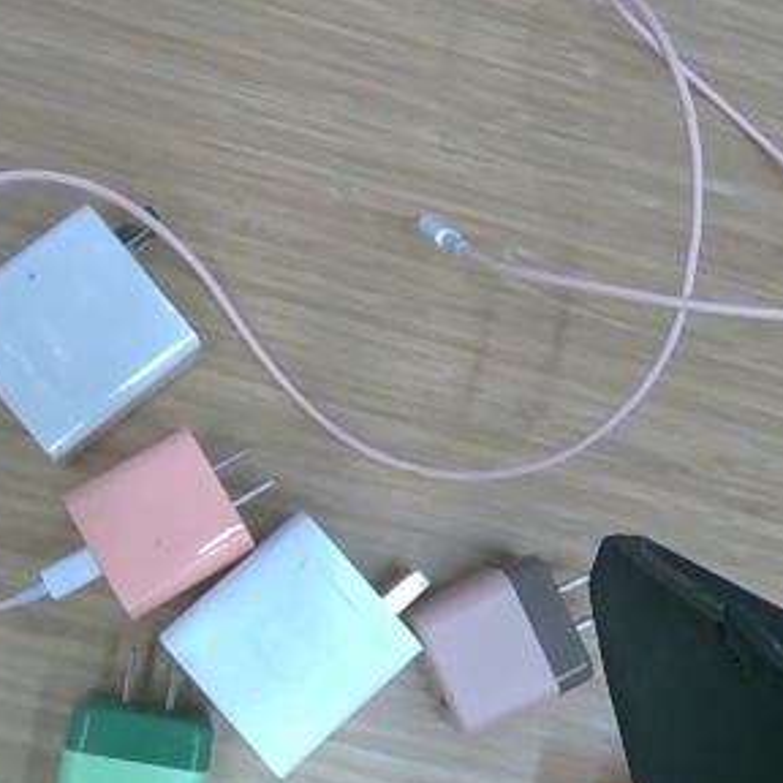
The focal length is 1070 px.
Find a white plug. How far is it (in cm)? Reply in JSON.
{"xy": [72, 333], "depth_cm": 30.7}
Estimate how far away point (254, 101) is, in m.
0.35
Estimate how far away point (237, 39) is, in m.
0.35
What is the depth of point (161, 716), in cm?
31.3
